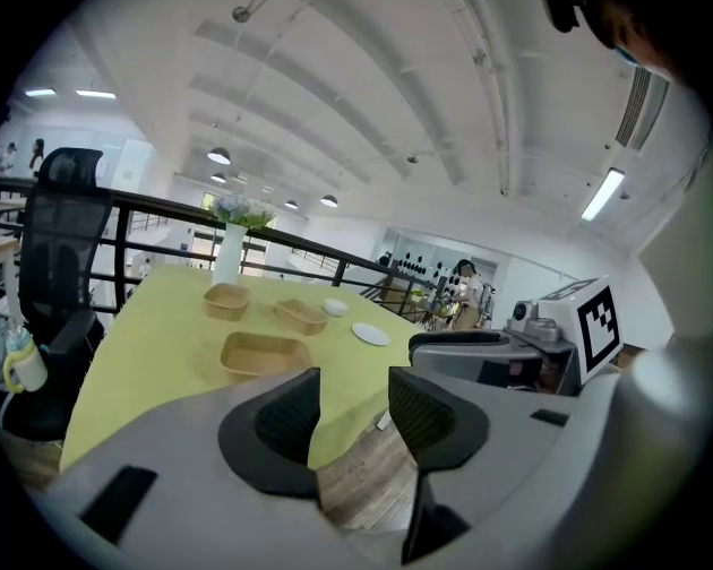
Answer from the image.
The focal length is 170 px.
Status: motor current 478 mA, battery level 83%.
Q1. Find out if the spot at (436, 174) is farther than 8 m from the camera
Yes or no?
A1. No.

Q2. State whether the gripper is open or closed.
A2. The gripper is open.

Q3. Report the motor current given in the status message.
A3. The motor current is 478 mA.

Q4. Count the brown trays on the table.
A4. Three brown trays.

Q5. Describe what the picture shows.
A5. A gripper is held near a table with a yellow-green cloth, on which there are brown containers, white dishes and a vase of flowers, in a bright room with a railing and an office chair.

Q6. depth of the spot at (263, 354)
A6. The spot at (263, 354) sits about 0.3 m away.

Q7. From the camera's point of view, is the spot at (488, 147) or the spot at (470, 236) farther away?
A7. The spot at (470, 236) is deeper.

